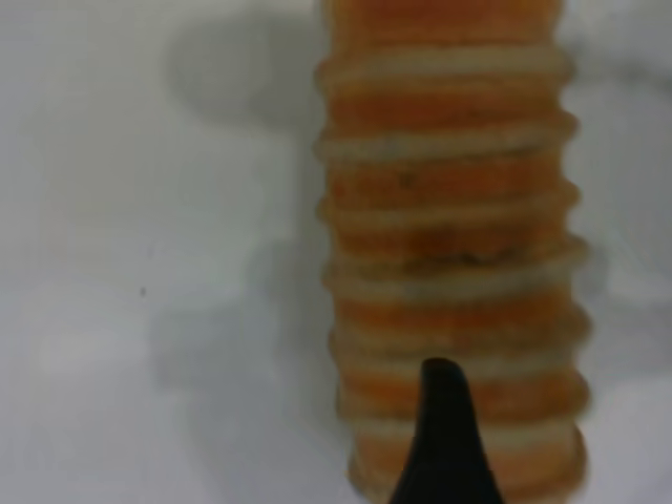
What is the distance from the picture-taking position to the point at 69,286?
0.190 m

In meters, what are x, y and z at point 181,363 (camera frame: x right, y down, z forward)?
(-0.049, 0.032, 0.196)

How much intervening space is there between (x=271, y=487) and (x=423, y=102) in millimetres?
130

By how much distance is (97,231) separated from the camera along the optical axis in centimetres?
18.7

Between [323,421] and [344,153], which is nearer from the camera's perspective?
[344,153]

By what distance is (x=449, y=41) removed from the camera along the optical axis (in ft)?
0.476

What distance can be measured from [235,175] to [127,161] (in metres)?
0.030

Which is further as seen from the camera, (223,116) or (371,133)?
(223,116)

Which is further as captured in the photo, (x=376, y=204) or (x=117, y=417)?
(x=117, y=417)

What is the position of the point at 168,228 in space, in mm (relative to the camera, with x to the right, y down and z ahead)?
(-51, -9, 188)

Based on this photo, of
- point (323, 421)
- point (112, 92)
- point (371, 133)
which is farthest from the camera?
point (323, 421)

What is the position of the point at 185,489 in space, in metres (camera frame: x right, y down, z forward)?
(-0.050, 0.072, 0.204)

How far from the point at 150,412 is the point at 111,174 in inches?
2.86

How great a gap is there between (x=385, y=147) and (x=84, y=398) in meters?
0.122

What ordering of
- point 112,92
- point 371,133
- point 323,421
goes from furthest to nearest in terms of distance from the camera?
point 323,421
point 112,92
point 371,133

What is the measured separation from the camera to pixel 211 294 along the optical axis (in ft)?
0.629

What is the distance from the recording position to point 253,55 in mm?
179

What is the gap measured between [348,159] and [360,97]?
1.4 centimetres

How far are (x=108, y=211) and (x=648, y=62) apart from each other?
159 millimetres

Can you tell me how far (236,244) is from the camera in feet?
0.621

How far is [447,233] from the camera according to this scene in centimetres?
14.8

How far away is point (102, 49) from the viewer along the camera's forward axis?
0.583 feet

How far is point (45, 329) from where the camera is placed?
19.2 cm
